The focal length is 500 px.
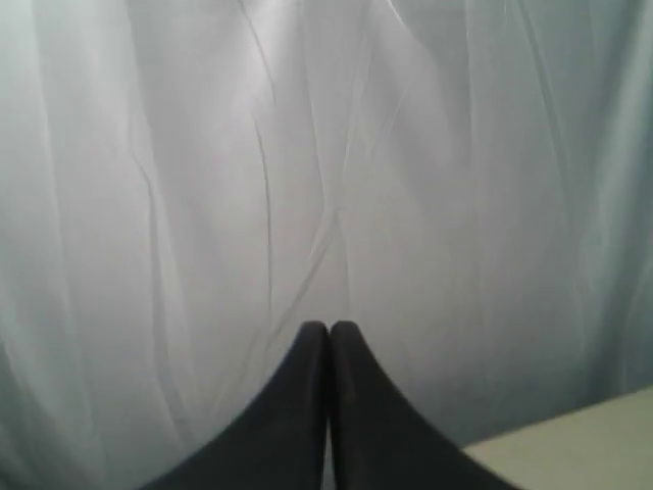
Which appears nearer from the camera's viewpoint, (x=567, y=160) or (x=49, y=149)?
(x=49, y=149)

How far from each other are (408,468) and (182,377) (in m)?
0.74

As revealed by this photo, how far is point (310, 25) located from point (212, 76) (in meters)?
0.17

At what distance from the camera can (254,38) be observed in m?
0.72

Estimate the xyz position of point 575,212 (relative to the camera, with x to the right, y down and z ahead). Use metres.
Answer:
(0.459, -0.016, 0.928)

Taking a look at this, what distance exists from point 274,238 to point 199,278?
0.409 feet

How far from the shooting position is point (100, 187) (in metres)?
0.68

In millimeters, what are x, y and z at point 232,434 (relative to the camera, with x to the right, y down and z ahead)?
(-13, 30, 72)

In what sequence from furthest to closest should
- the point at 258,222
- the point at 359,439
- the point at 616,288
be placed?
1. the point at 616,288
2. the point at 258,222
3. the point at 359,439

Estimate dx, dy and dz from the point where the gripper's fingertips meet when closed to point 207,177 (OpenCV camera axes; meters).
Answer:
(-0.170, -0.096, 0.601)

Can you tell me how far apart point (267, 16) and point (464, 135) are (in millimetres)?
369

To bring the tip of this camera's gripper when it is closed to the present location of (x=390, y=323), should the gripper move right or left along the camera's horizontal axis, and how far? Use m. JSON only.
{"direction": "right", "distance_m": 0.107}

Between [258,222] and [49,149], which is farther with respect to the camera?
[258,222]

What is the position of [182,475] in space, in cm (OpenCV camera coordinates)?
(-1.7, 3.1, 6.1)

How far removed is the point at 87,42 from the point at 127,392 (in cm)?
47.8

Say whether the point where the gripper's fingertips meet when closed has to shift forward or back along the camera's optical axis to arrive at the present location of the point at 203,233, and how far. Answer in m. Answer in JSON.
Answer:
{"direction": "forward", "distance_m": 0.607}

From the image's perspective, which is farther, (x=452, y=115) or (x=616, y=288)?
(x=616, y=288)

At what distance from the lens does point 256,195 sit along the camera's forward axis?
29.38 inches

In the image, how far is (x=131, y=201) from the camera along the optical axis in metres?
0.69

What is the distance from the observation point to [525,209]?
0.90 m

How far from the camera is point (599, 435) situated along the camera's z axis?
793 millimetres

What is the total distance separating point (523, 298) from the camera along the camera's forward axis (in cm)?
92.0

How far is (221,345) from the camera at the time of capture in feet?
2.47

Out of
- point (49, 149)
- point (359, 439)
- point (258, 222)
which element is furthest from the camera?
point (258, 222)

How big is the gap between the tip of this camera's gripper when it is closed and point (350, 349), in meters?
0.02

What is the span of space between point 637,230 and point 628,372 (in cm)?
28.5

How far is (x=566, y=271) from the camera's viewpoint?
0.94 metres
